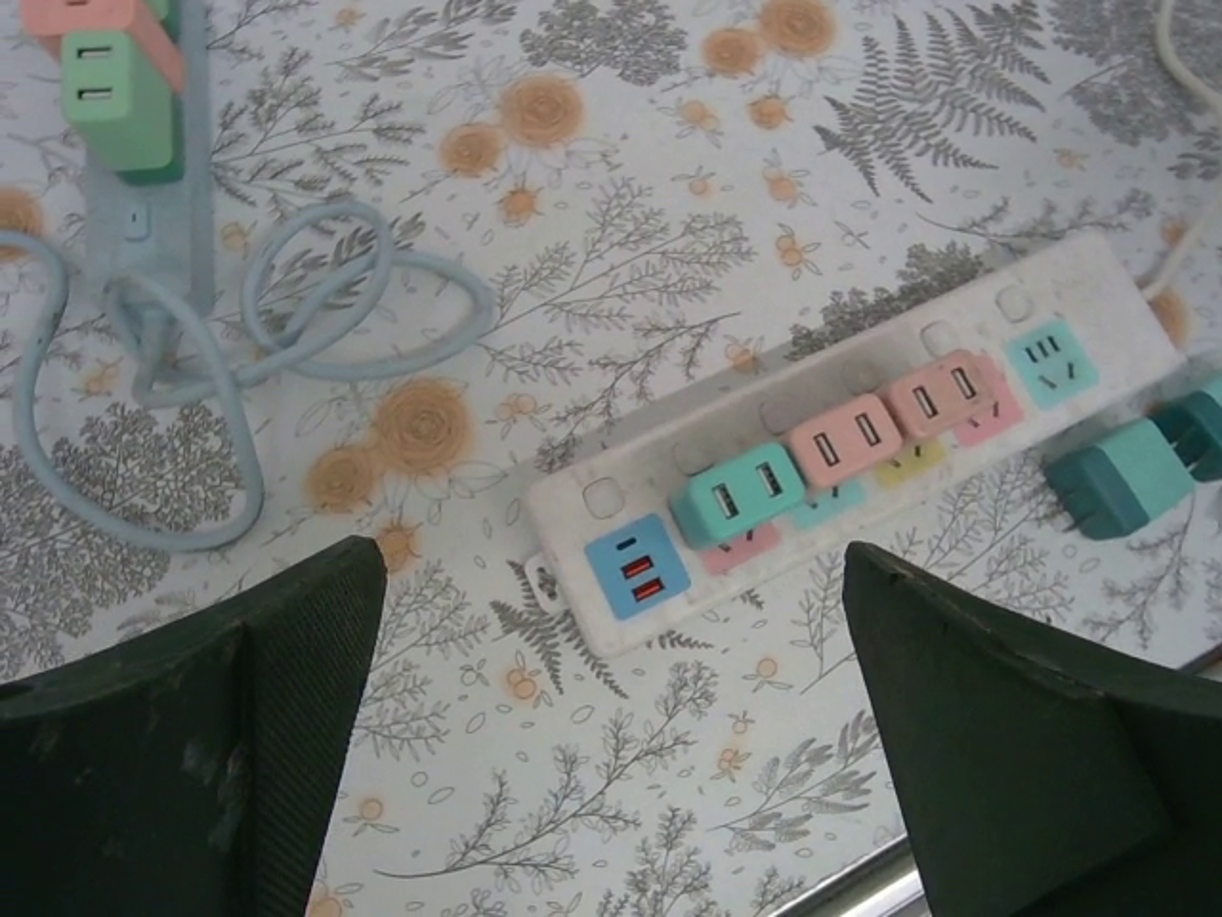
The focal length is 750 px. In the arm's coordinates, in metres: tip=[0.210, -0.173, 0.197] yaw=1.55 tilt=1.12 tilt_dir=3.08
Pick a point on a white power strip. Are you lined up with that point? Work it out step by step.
White power strip: pixel (568, 541)
Where the gripper would land if lowered straight down: (580, 602)
Gap right in the image ≈ -0.006 m
Gap up in the image ≈ 0.025 m
Image right, in the arm's axes = (cos(yaw), sin(yaw)) = (cos(1.55), sin(1.55)) = (0.021, 1.000)
Image up, in the arm's axes = (-sin(yaw), cos(yaw)) = (-1.000, 0.021)
Move = gap right * image right + gap up * image up = -0.006 * (0.021, 1.000) + 0.025 * (-1.000, 0.021) = (-0.025, -0.005) m
Goal = tip + move = (0.210, -0.173) + (-0.025, -0.005) = (0.185, -0.178) m
Distance to move = sqrt((-0.025)^2 + (-0.005)^2) = 0.025 m
Lined up (within 0.02 m)? 0.025 >= 0.02, so no
